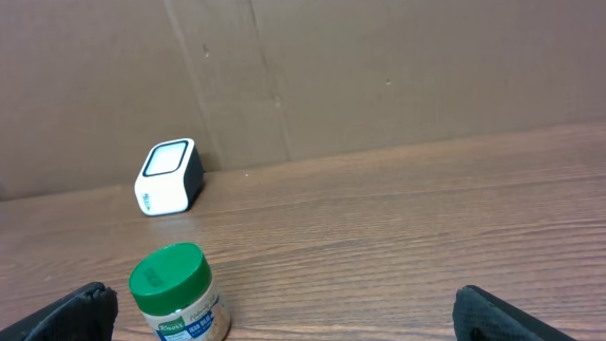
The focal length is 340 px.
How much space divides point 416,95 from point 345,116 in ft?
0.396

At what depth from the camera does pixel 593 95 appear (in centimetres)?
53.0

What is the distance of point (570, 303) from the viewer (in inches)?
10.83

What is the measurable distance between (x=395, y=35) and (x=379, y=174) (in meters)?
0.217

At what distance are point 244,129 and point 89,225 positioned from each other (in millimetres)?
328

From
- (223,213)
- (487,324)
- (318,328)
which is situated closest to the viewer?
(487,324)

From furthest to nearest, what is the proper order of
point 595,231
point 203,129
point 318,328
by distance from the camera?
point 203,129 > point 595,231 > point 318,328

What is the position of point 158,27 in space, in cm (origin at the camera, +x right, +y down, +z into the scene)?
(-24.9, -24.6, 58.4)

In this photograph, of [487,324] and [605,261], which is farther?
[605,261]

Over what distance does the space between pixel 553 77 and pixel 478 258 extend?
36.1 centimetres

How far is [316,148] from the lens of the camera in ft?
2.107

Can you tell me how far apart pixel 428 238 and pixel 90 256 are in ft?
1.550

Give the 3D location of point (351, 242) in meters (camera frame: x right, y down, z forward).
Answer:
(0.056, 0.084, 0.400)

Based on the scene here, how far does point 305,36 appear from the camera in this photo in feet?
1.822

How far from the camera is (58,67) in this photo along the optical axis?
2.158ft

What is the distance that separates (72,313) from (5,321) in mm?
474

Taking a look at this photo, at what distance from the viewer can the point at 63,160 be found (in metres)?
0.773

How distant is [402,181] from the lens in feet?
1.642

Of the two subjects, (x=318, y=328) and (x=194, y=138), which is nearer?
(x=318, y=328)

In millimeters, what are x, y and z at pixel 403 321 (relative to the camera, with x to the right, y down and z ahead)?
(86, 129, 291)

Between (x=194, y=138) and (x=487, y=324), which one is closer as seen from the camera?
(x=487, y=324)

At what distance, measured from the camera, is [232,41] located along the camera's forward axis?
1.889ft

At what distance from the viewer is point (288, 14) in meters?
0.543
